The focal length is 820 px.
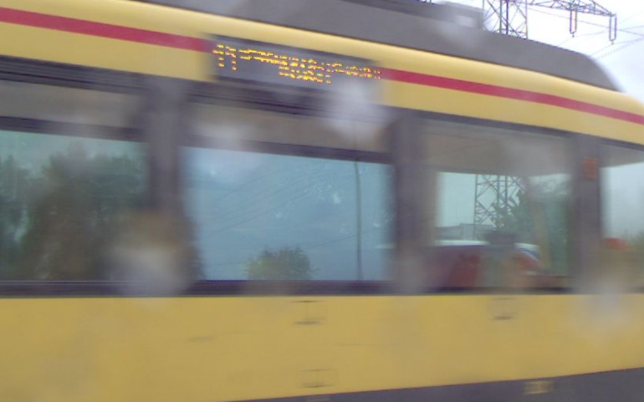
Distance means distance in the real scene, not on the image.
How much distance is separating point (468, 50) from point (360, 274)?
2.05 m

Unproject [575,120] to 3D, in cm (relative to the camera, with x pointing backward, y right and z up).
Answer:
(-679, 210, 63)

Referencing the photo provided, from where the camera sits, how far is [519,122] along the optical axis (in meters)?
6.47

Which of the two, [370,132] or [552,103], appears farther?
[552,103]

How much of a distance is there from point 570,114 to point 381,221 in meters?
2.04

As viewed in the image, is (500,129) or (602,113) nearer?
(500,129)

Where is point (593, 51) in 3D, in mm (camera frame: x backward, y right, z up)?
(-7484, 2465, 1298)

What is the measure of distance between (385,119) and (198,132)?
2.35 m

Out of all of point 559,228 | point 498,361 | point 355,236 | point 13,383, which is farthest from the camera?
point 559,228

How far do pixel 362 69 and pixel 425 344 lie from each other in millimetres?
1932

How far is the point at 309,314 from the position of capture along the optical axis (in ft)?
17.8

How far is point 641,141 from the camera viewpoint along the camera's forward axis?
7.33m

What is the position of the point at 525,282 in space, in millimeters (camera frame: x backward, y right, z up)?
(-6315, 1584, -603)

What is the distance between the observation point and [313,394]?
5.40 metres

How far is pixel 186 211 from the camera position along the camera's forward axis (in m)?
7.68

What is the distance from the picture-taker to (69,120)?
7028 millimetres

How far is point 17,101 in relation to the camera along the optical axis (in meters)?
6.78

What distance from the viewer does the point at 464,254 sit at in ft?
19.9

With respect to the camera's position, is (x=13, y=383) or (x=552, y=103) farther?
(x=552, y=103)

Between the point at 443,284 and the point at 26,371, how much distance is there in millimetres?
2826

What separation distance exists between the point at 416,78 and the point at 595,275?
2.28 metres

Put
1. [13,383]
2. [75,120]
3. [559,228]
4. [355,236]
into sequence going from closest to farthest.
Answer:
[13,383], [355,236], [559,228], [75,120]

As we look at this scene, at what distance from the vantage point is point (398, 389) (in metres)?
5.73
